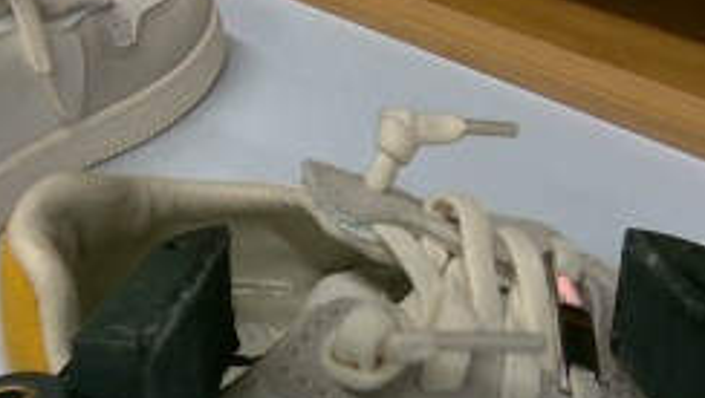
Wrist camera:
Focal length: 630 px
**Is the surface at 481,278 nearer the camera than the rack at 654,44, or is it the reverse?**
the surface at 481,278

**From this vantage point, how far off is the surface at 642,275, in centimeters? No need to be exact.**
around 9 centimeters

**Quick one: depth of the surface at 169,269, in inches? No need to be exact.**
around 3 inches

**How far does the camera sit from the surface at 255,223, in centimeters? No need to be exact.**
around 12 centimeters

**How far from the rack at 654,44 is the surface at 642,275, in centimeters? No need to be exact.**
around 20 centimeters

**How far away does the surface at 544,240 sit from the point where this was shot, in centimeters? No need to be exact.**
around 11 centimeters

